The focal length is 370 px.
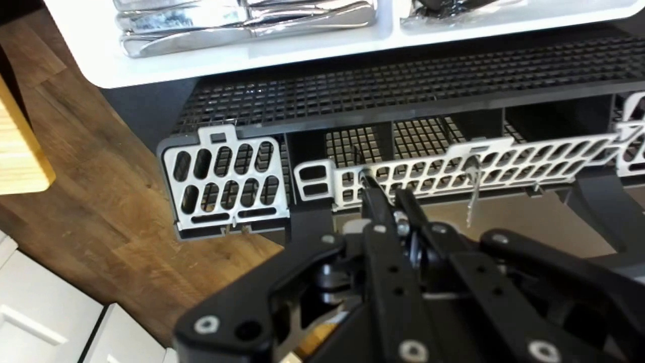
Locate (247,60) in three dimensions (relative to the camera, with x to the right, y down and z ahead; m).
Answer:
(-0.070, -0.109, 0.331)

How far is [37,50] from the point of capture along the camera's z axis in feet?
3.569

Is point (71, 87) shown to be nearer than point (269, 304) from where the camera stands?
No

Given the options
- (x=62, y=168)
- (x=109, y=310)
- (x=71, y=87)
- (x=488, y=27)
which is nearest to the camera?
(x=488, y=27)

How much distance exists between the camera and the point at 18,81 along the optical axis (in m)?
1.139

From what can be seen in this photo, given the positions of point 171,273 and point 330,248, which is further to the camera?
point 171,273

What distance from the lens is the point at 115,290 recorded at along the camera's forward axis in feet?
5.739

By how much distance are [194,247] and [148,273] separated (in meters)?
0.289

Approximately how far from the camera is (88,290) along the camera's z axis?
5.689 ft

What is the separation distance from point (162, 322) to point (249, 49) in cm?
196.8

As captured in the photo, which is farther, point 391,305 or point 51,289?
point 51,289

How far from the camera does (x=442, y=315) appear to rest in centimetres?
9.0

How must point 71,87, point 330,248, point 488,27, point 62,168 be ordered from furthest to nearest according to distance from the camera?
point 62,168 > point 71,87 > point 488,27 > point 330,248

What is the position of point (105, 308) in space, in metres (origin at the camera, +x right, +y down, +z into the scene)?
(-1.070, 0.614, 1.802)

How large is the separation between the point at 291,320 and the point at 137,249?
5.613 ft

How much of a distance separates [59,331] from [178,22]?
1745 millimetres

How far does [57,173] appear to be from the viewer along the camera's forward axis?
1344 mm

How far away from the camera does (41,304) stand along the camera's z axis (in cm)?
152.7

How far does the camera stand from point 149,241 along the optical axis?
61.86 inches

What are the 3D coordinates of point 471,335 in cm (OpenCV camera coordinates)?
(3.3, 3.4, 8.3)

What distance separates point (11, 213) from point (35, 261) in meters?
0.261

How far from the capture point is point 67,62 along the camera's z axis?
3.654ft

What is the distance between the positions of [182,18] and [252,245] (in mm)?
1351
